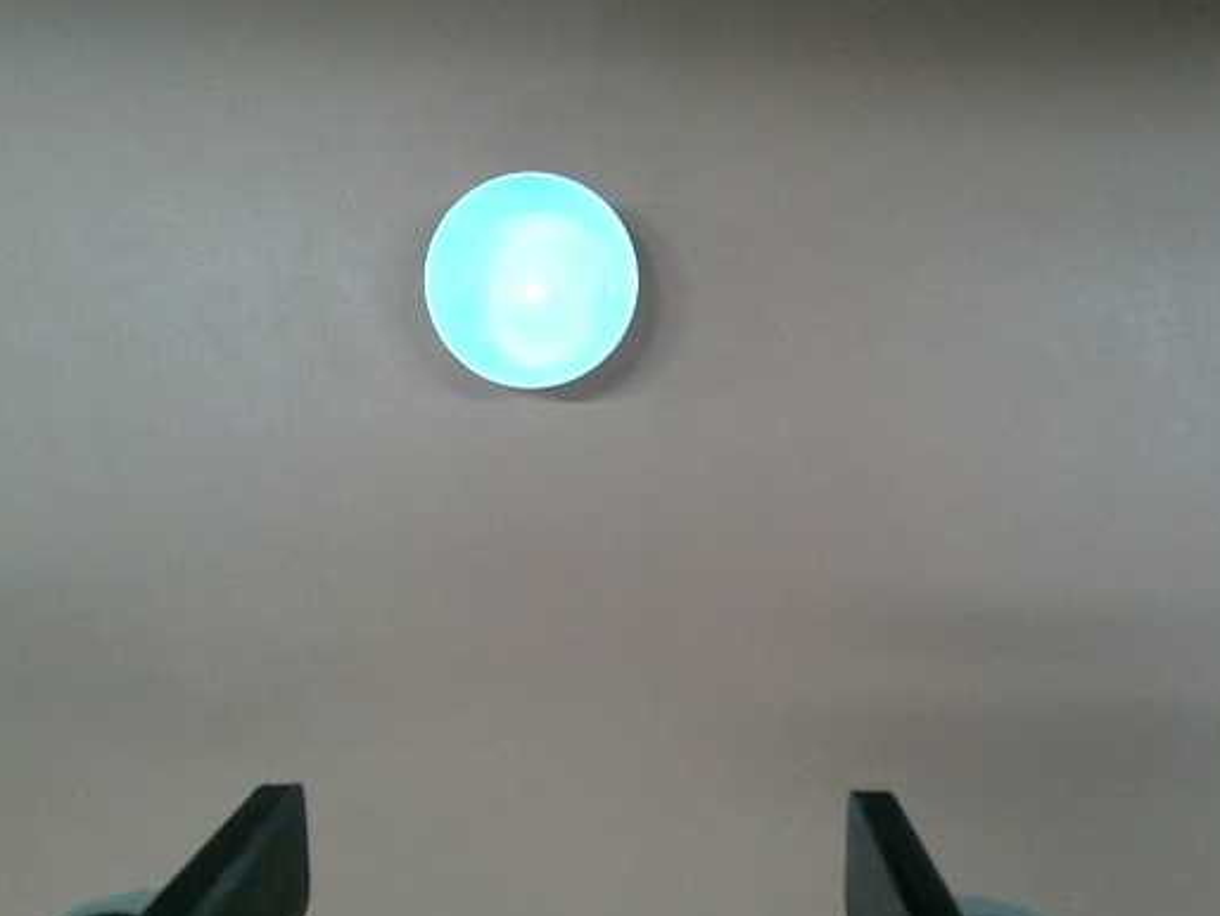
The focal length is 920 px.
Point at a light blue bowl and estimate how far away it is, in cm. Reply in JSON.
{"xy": [532, 274], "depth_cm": 55.2}
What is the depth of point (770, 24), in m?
0.54
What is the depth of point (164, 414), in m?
0.57
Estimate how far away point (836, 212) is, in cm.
55.0
